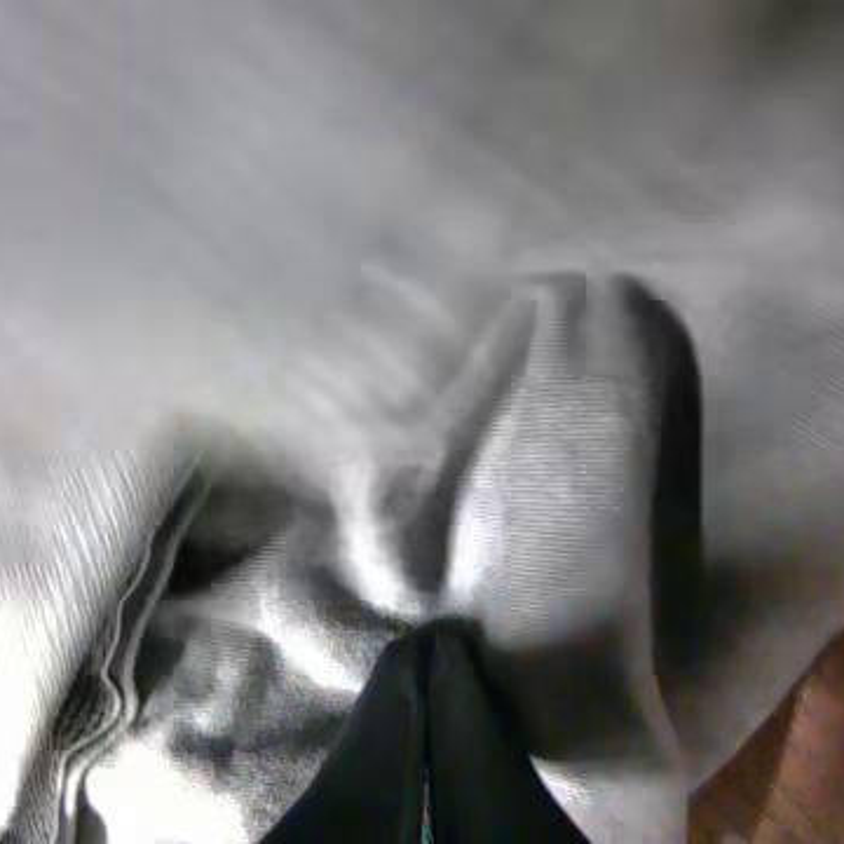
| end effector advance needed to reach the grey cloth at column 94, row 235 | 0.036 meters |
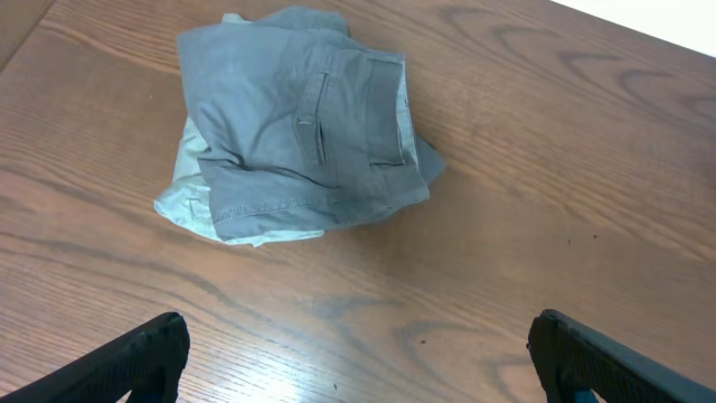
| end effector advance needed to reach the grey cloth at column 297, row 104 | 0.357 meters |
